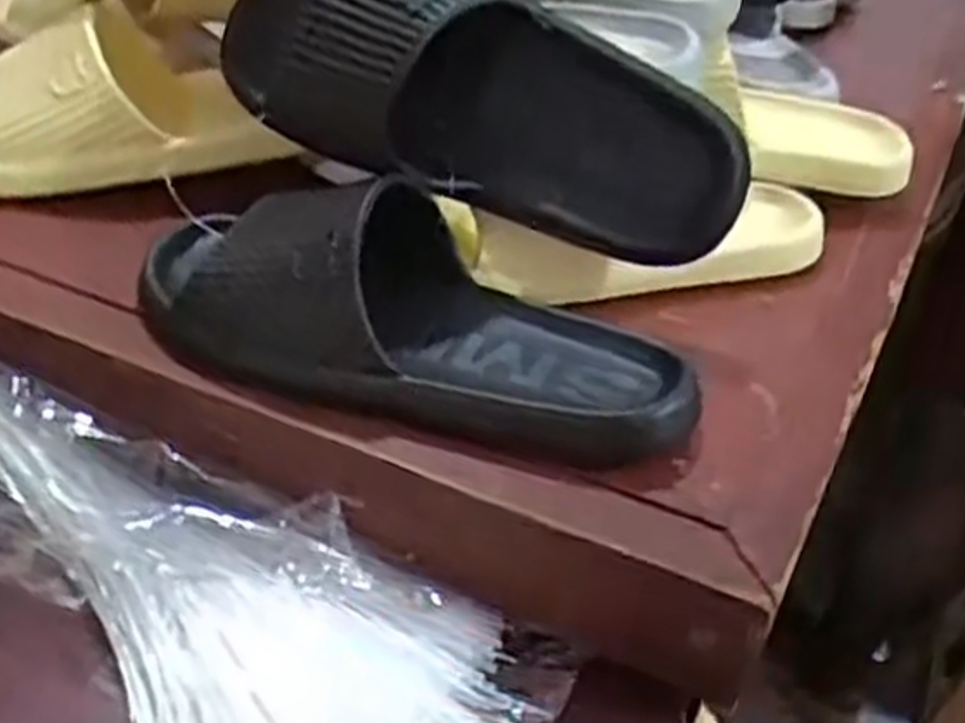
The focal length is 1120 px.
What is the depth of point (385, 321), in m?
0.471
